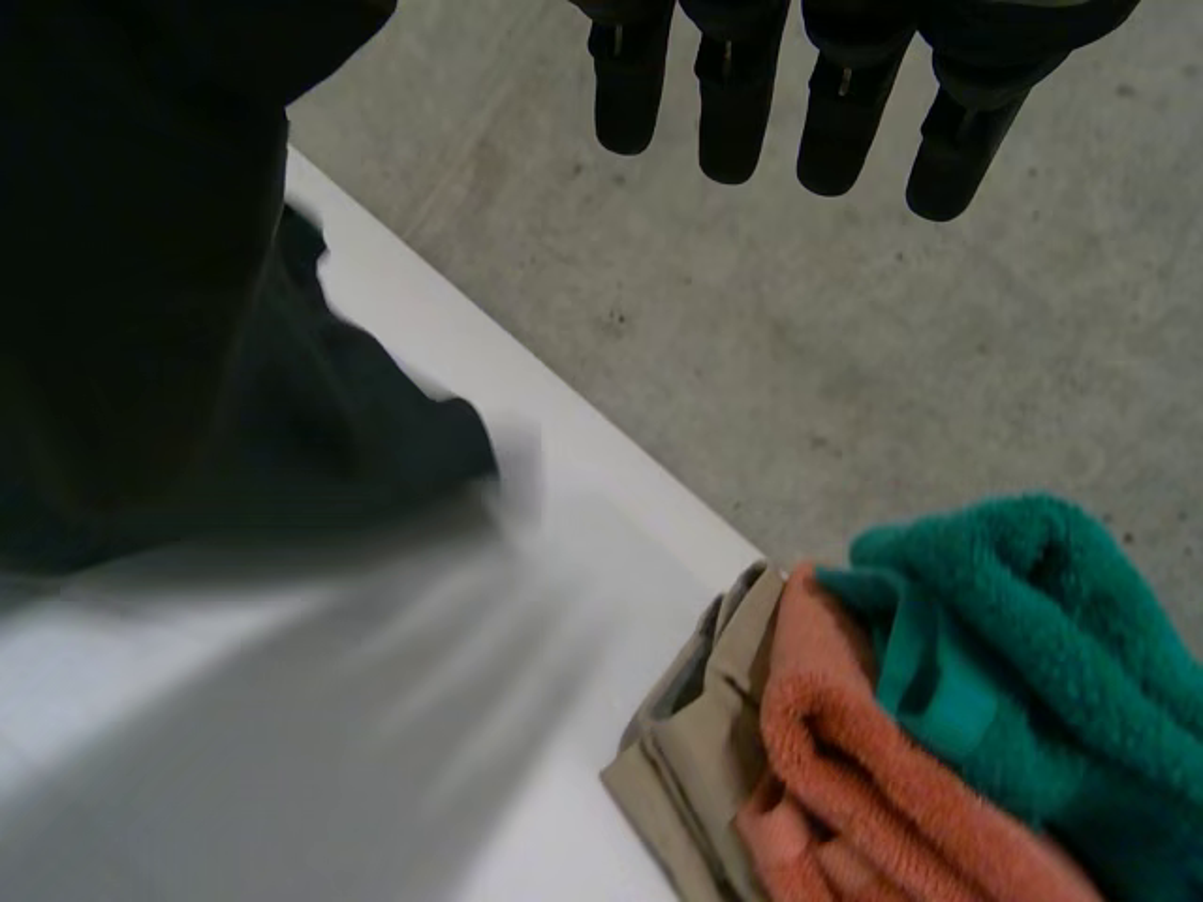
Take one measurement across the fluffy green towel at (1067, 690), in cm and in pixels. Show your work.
Real size ≈ 6.9 cm
Edge pixels: (961, 772), (1164, 617)
Size in pixels = √((1164 - 961)² + (772 - 617)²) = 255 px
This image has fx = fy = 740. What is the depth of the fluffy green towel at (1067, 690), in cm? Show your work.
Distance from the camera = focal length × real size / size in pixels = 740 × 6.9 / 255 = 20.0 cm
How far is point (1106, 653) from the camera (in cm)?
20.0
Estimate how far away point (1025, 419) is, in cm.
59.2
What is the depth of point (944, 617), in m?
0.229
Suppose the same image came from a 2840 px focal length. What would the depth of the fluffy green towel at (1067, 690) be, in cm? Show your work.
Distance from the camera = focal length × real size / size in pixels = 2840 × 6.9 / 255 = 76.8 cm
